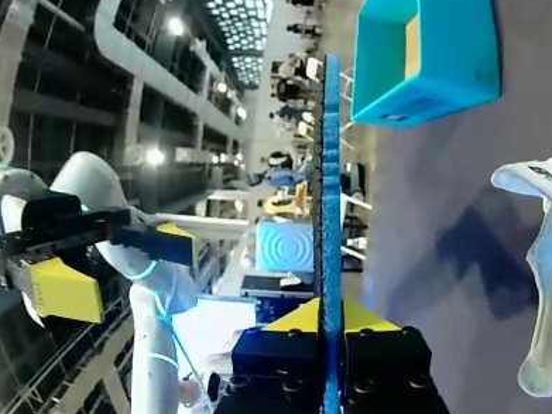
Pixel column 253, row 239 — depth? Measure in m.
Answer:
Looks like 3.7 metres.
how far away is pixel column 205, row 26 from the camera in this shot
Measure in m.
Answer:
It's 6.7 metres away.
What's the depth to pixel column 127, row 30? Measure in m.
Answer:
The depth is 4.6 metres.
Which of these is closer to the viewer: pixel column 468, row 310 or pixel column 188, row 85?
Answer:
Pretty sure it's pixel column 468, row 310.
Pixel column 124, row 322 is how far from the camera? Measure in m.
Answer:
I'd estimate 5.4 metres.
